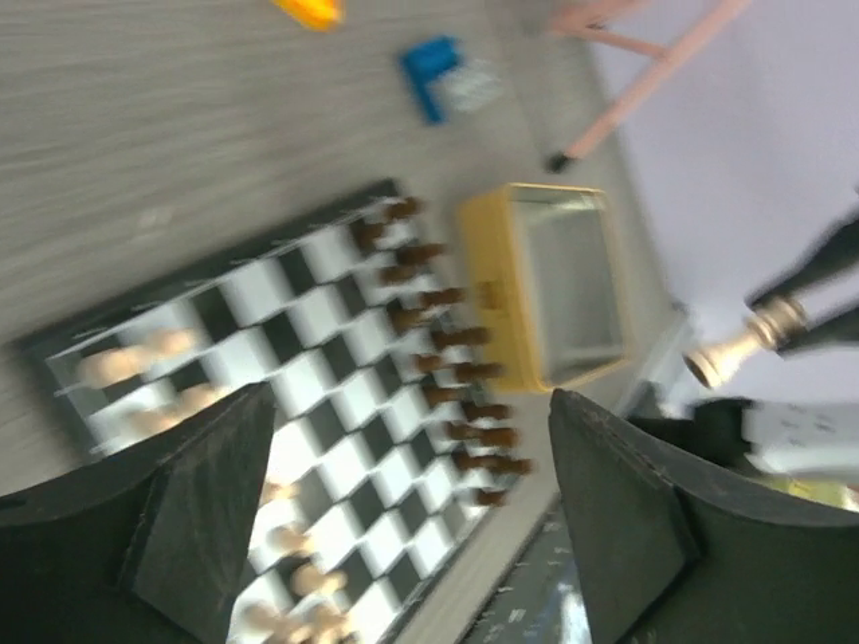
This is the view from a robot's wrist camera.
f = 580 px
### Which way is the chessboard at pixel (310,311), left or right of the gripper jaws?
Confirmed: left.

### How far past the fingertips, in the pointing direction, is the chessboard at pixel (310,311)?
Something like 16.3 cm.

